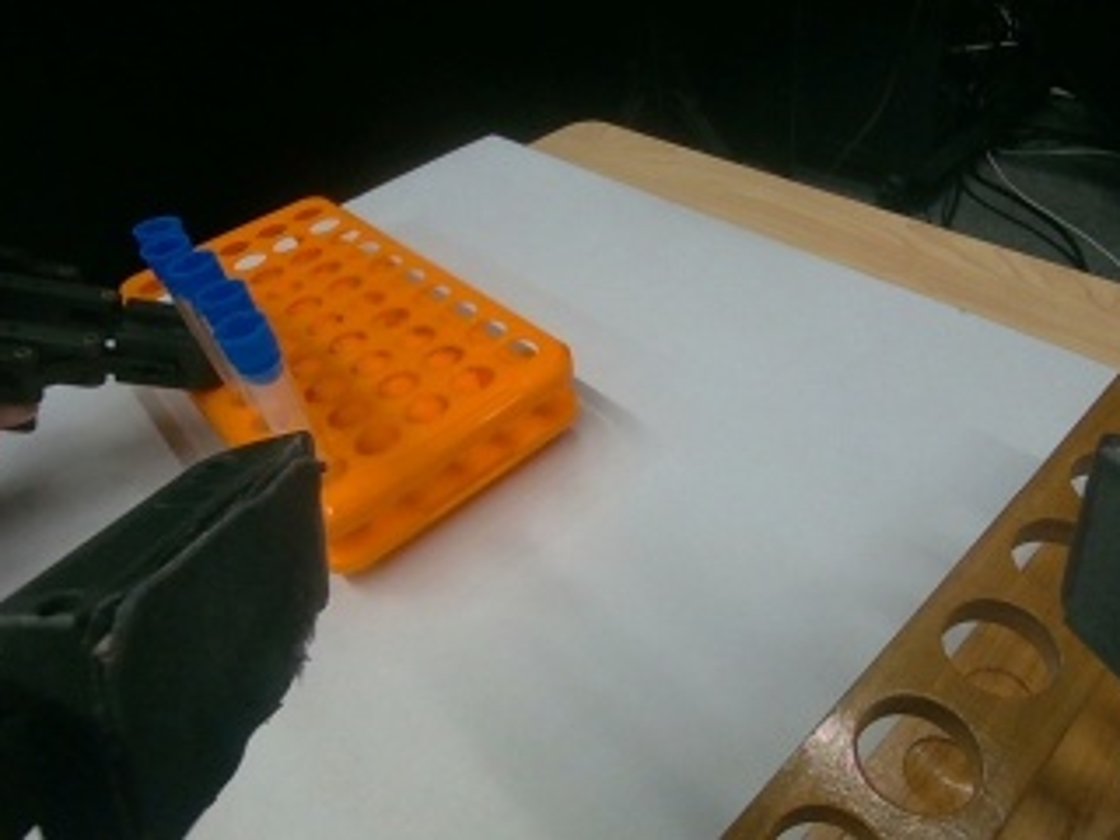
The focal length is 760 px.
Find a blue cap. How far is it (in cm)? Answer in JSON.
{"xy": [243, 334], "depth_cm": 23.2}
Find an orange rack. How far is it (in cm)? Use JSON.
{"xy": [432, 379], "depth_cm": 30.9}
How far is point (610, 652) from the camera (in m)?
0.26
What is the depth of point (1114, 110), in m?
1.52
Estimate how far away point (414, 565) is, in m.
0.30
